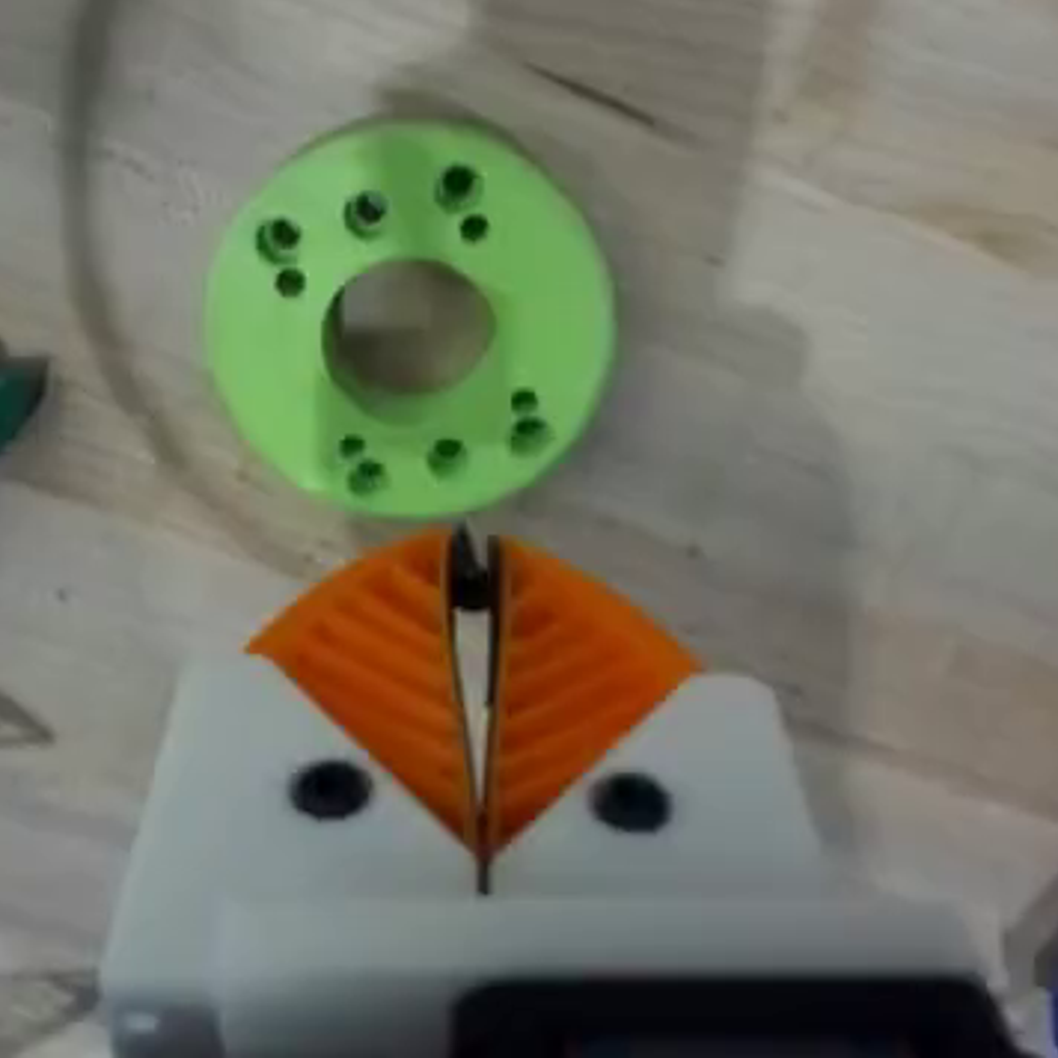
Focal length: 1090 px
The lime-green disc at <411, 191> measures 0.085 m across.
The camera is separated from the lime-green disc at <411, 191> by 0.218 m.
